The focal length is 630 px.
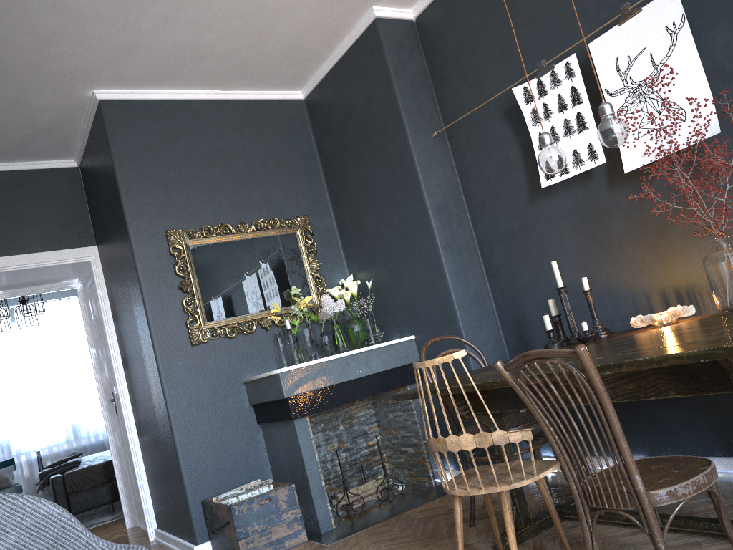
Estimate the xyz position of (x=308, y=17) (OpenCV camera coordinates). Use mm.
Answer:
(-357, -1637, 3884)

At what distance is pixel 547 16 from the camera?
327 cm

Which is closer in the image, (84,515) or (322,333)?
(322,333)

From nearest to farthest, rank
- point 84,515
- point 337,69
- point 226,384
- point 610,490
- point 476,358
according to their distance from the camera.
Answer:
point 610,490 → point 476,358 → point 226,384 → point 337,69 → point 84,515

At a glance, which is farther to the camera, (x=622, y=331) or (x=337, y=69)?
(x=337, y=69)

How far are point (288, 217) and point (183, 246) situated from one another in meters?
0.82

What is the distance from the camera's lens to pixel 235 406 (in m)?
4.11

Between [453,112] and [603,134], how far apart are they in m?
1.75

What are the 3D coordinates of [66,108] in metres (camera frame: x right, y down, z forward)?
(-1.99, -1.17, 4.22)

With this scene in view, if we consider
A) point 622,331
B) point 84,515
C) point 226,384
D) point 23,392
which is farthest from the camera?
point 23,392

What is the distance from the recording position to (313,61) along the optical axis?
14.6ft

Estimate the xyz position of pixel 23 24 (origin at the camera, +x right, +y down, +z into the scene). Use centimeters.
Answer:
(-176, -134, 327)

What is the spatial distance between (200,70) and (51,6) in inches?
43.8

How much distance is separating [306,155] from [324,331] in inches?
53.3

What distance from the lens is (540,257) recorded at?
3.56m

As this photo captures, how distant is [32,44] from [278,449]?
2.70 metres

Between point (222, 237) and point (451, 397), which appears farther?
point (222, 237)

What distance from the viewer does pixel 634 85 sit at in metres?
2.83

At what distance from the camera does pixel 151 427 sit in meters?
4.35

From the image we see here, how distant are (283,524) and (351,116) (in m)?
2.66

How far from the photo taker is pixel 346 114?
445 centimetres

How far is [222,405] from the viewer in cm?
406

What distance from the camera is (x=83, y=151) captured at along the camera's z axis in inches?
189
